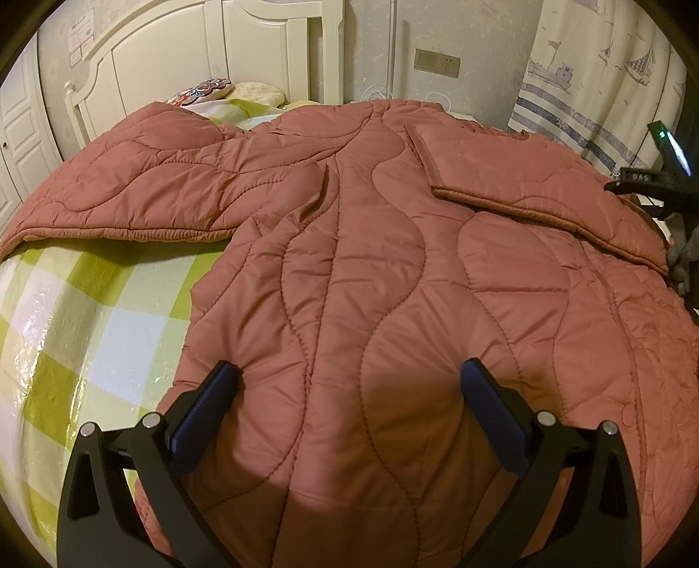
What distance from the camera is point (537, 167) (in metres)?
0.180

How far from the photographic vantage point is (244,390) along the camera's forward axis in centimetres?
11.1

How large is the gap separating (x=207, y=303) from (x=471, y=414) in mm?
142

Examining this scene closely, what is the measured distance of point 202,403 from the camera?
82 millimetres

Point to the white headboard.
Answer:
(197, 53)

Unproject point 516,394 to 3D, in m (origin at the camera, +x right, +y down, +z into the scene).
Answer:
(0.062, 0.040, 0.080)

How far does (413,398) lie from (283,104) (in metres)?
1.059

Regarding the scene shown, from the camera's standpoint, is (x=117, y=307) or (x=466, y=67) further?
(x=466, y=67)

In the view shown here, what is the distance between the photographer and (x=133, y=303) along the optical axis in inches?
6.01

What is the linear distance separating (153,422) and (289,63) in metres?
1.091

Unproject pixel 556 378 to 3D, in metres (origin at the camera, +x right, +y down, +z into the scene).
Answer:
(0.112, 0.050, 0.107)

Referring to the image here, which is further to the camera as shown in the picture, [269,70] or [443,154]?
[269,70]

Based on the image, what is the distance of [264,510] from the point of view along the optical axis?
7.8 cm

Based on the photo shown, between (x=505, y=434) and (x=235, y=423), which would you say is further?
(x=235, y=423)

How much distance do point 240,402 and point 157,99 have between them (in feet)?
4.524

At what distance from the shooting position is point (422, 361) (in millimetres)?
116

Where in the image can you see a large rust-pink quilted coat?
(350, 271)

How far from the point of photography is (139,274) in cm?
16.8

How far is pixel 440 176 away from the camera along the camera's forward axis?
0.545ft
